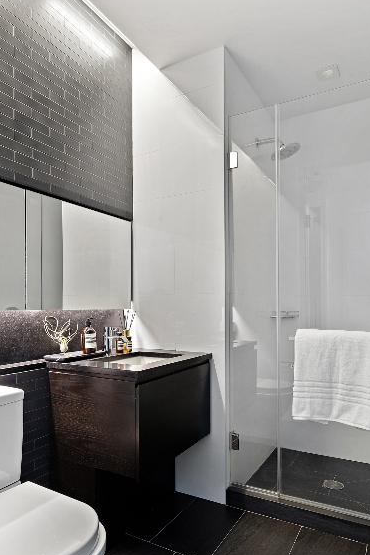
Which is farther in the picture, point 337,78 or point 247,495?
point 337,78

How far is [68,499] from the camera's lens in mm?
1443

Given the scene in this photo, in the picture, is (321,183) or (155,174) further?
(155,174)

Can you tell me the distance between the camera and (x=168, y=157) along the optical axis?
8.60ft

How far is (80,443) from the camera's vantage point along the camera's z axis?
1913mm

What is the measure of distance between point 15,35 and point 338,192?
5.76 feet

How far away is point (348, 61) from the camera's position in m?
2.56

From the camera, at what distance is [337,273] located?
2.10 meters

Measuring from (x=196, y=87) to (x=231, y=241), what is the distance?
94 cm

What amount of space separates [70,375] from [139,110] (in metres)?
1.82

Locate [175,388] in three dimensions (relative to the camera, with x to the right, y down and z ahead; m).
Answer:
(-0.05, 0.56, 2.00)

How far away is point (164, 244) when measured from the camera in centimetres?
260

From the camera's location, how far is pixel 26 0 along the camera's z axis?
214cm

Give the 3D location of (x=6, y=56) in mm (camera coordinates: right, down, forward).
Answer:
(-832, -1023, 1998)

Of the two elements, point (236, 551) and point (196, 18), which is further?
point (196, 18)

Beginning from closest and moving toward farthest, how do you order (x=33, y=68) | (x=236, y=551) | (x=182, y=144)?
(x=236, y=551)
(x=33, y=68)
(x=182, y=144)

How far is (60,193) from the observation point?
228 cm

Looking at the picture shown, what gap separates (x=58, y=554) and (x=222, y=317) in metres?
1.47

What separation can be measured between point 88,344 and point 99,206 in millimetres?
847

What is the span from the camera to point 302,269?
2199mm

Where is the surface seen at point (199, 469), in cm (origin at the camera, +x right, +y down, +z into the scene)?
(9, 114, 231)

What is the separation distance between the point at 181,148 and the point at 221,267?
2.59 ft

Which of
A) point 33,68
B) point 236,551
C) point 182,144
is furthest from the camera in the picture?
point 182,144
